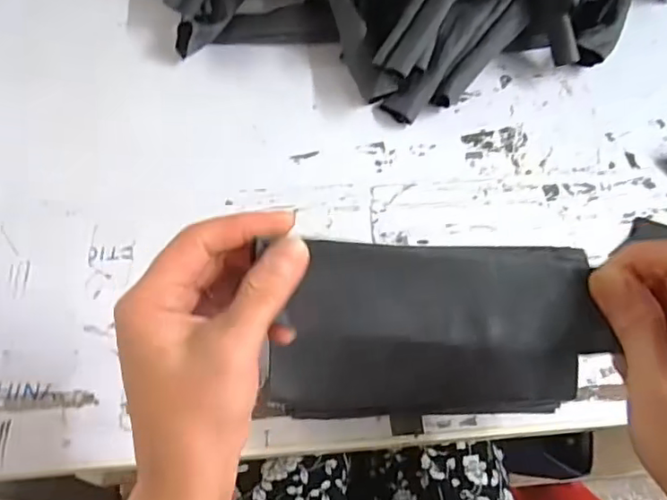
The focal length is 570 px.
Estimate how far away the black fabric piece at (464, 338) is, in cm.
27.9
